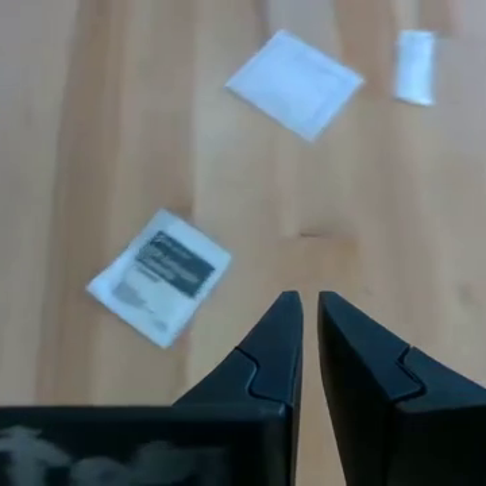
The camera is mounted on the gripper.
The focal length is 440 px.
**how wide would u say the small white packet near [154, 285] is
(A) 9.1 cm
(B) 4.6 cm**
B

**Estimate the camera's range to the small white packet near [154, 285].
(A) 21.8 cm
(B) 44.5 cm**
A

